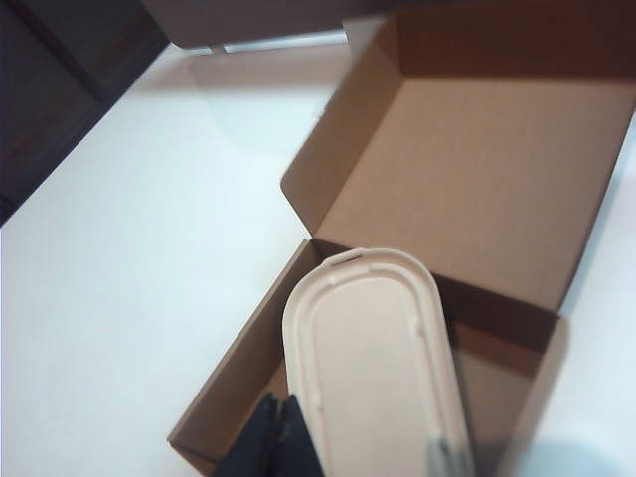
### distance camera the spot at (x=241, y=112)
Roughly 67.5 centimeters from the viewpoint.

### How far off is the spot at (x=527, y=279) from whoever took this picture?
28.3 centimeters, roughly.

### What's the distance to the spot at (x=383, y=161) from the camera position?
Approximately 38.7 centimeters.

